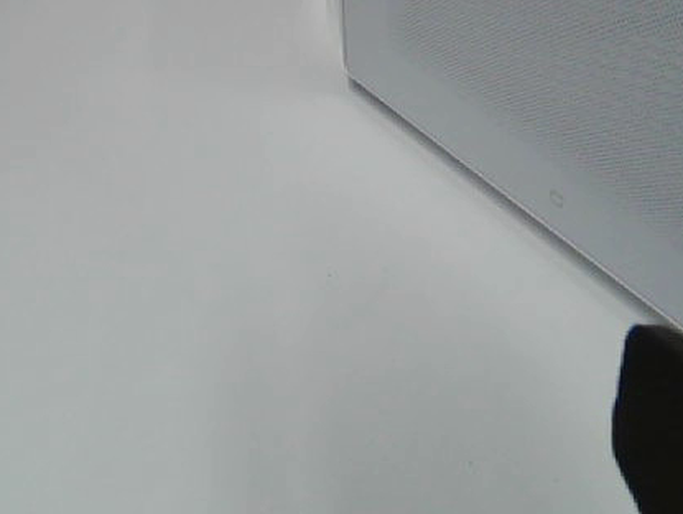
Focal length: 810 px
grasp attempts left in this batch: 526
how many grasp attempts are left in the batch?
526 grasp attempts
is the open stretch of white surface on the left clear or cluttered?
It's clear, with nothing sitting on it.
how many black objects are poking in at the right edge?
There is one.
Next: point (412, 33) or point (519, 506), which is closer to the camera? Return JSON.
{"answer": "point (519, 506)"}
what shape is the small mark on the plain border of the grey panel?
a small rounded rectangle
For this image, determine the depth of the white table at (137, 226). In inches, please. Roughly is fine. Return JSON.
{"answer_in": 18}
